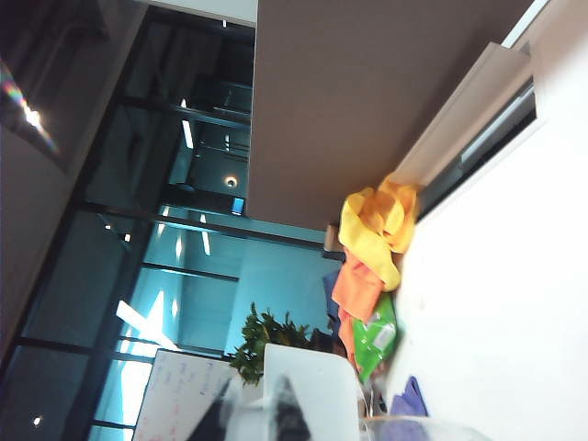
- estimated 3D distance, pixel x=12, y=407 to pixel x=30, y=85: 229.7 cm
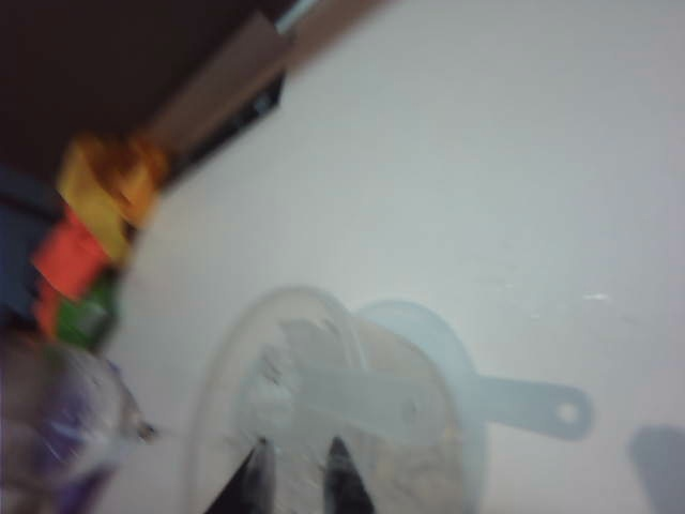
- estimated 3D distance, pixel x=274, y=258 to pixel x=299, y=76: 23.4 cm
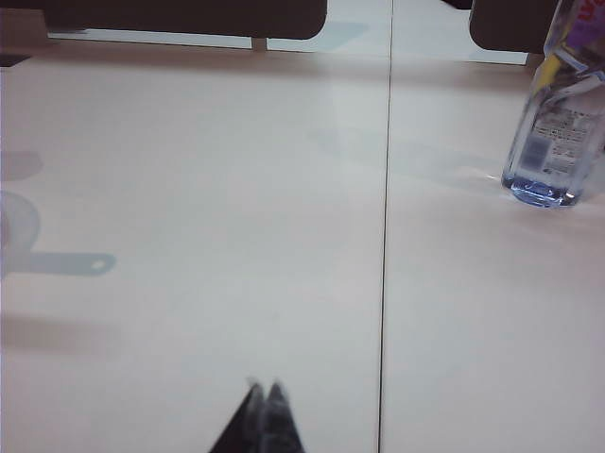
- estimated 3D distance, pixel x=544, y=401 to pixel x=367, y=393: 8.9 cm
